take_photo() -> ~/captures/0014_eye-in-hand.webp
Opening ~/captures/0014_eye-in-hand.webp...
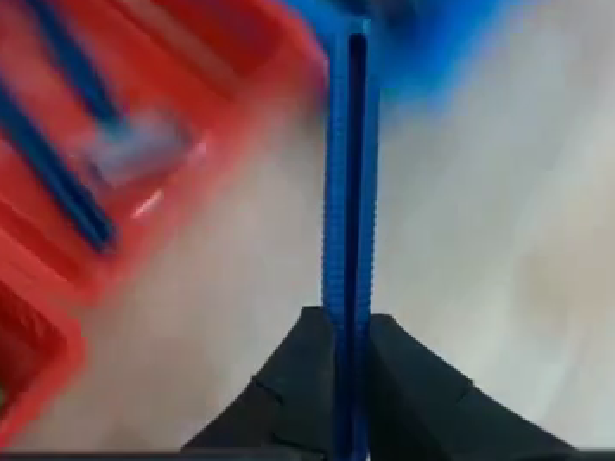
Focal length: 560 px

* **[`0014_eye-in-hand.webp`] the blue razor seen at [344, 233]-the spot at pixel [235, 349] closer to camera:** the blue razor seen at [344, 233]
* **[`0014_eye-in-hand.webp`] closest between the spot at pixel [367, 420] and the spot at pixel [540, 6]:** the spot at pixel [367, 420]
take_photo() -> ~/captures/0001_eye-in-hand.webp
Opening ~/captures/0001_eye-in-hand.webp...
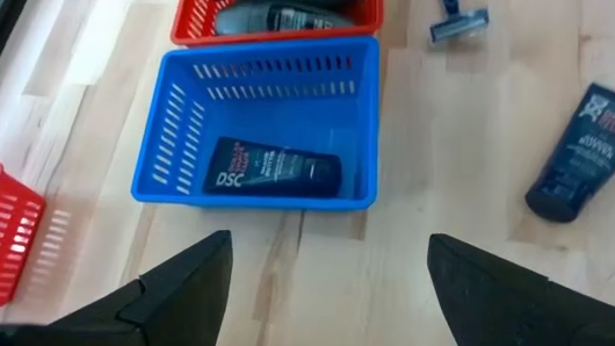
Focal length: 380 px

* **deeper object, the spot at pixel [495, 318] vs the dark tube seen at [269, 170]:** the dark tube seen at [269, 170]
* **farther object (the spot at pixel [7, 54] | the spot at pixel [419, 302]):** the spot at pixel [7, 54]
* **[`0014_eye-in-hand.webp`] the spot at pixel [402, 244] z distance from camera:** 216 millimetres
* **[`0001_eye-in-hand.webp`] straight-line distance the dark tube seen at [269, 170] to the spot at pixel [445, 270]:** 170 millimetres
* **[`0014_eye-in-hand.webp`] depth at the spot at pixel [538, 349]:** 218 millimetres
